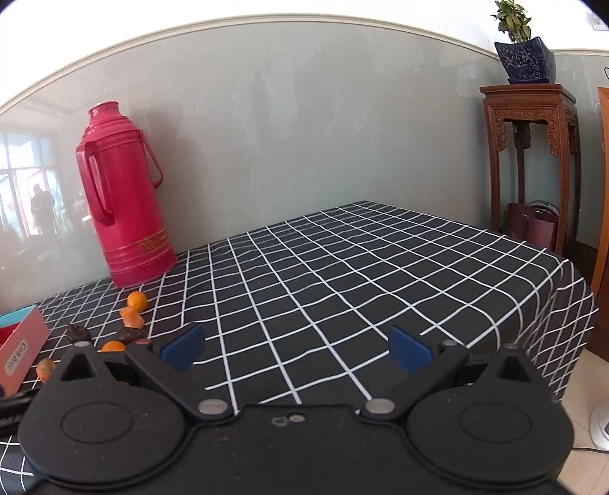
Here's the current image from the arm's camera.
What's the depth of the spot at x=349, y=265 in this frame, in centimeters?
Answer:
38.1 centimeters
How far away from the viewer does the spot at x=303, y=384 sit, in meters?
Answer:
0.200 meters
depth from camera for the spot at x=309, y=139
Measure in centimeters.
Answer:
64.7 centimeters
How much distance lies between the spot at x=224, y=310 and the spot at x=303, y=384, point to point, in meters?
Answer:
0.163 meters
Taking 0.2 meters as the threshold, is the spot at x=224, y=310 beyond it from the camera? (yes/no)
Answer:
Yes
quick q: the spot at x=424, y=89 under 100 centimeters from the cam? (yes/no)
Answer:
Yes
